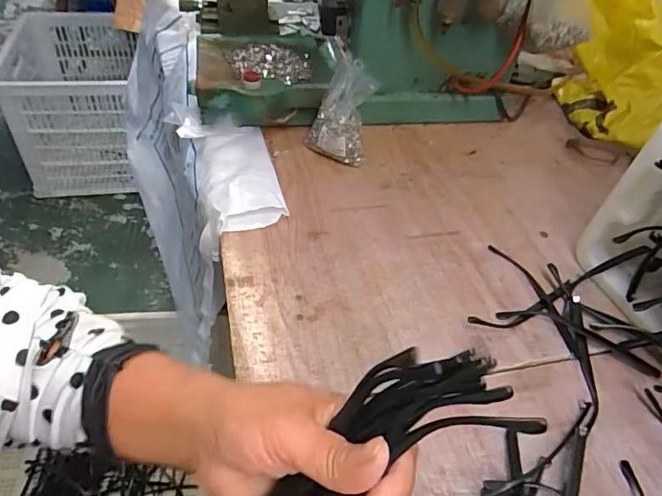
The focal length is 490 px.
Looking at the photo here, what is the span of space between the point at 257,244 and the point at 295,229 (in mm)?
45

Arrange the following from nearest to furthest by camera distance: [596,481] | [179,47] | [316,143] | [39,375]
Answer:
[39,375] → [596,481] → [316,143] → [179,47]

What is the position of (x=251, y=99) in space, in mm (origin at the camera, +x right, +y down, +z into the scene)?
(-93, -173, 564)

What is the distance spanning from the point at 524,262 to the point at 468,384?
1.141 feet

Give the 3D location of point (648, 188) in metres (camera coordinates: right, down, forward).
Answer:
(0.280, -0.053, 0.439)

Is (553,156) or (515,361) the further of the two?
(553,156)

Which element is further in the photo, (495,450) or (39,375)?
(495,450)

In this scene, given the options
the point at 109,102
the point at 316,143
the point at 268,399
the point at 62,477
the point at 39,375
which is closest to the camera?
the point at 268,399

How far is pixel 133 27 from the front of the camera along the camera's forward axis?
4.930 ft

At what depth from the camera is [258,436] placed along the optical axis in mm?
228

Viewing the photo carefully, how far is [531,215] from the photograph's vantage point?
56.7cm

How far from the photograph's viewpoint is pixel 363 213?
0.544 m

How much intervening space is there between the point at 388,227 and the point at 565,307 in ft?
0.618

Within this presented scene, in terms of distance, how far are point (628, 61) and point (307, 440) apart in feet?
2.346

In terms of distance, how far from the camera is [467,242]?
0.528m

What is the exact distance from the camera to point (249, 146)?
1.964ft

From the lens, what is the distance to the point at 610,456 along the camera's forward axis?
1.278ft

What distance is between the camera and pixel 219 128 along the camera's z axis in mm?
615

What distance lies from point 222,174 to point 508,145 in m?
0.385

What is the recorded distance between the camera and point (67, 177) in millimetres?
1504

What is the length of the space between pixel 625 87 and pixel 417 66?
0.997 feet

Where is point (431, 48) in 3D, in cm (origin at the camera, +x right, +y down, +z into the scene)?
(12.6, -25.0, 60.8)

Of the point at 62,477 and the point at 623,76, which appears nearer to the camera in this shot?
the point at 623,76
